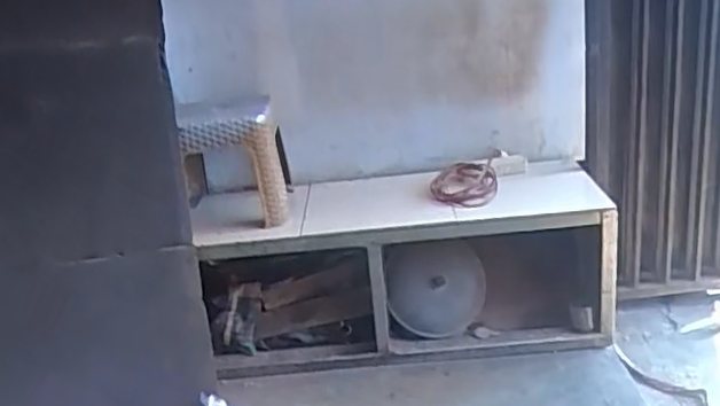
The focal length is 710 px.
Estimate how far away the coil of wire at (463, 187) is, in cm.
192.8
